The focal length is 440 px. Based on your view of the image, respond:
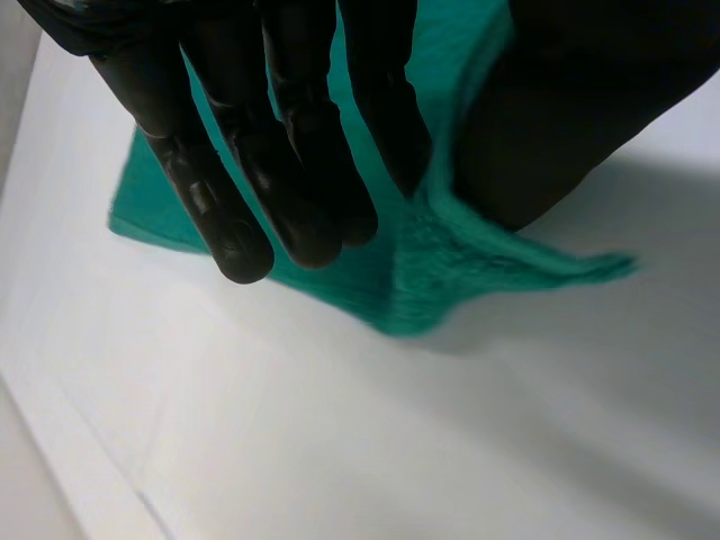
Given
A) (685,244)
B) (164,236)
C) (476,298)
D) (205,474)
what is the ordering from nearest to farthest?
(685,244) → (476,298) → (205,474) → (164,236)

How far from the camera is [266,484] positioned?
235 millimetres

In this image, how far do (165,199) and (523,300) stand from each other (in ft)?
0.887

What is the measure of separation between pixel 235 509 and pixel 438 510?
127 mm

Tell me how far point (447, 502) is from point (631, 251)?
0.120 m

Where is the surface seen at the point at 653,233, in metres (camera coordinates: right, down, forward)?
(0.099, -0.014, 0.149)

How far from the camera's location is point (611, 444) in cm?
14.9

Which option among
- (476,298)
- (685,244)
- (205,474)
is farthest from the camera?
(205,474)

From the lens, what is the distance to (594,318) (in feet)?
0.511

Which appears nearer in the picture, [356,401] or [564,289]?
[564,289]

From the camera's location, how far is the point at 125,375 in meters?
0.335

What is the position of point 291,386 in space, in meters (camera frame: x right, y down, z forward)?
(-0.036, 0.059, 0.233)

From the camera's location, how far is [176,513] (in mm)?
277

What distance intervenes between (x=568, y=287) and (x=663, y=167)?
51 millimetres

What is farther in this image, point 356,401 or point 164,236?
point 164,236

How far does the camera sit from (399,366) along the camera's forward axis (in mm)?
198

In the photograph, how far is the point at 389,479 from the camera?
7.62 inches

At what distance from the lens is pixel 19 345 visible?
1.638 feet

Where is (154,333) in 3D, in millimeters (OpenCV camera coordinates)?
(-148, 43, 316)

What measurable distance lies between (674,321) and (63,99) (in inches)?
24.49

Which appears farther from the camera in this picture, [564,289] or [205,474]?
[205,474]

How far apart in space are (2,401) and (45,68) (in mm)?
420

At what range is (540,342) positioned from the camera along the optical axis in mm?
165
